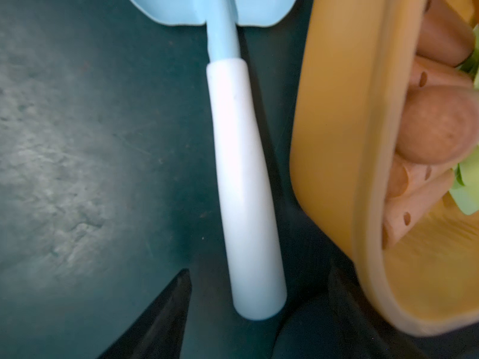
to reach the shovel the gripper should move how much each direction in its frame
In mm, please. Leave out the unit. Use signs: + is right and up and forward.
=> [-10, 41, 10]
